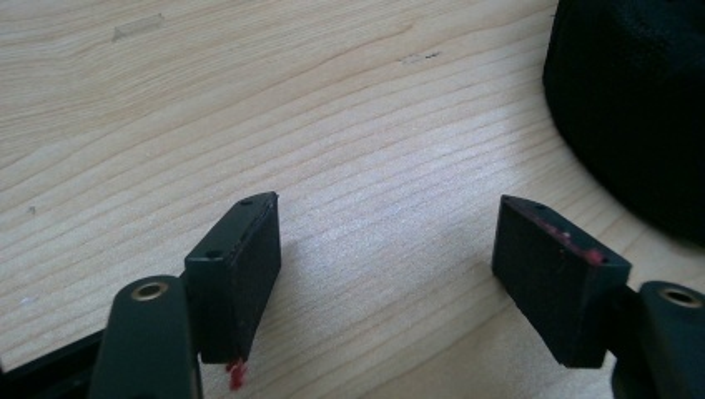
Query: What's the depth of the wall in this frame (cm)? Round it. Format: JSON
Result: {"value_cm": null}
Query: Please verify whether the lens is less than 20 centimetres from the spot at (235, 376). Format: JSON
Result: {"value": true}
Query: Give a pixel on the black cap, and its distance along the optical axis in cm. Format: JSON
Result: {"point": [631, 107], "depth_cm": 11}
Query: distance camera the spot at (258, 383)
In cm, please. Round it. Format: JSON
Result: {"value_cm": 9}
